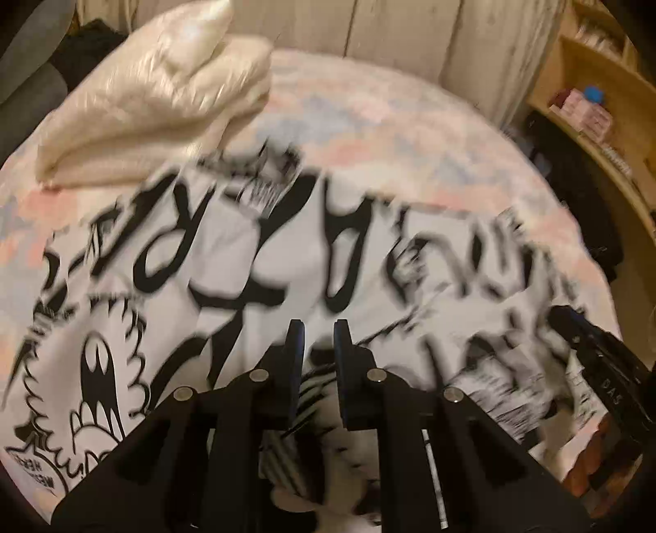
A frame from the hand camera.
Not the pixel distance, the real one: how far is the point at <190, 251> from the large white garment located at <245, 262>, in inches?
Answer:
approx 1.9 inches
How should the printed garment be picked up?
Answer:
Pinch a fold and lift gently.
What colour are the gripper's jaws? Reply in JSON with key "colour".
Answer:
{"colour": "black"}
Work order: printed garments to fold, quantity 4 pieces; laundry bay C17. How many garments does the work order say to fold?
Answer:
The work order says to fold 4 pieces.
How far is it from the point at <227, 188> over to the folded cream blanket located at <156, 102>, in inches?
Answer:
About 5.2 inches apart.
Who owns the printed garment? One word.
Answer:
Unknown
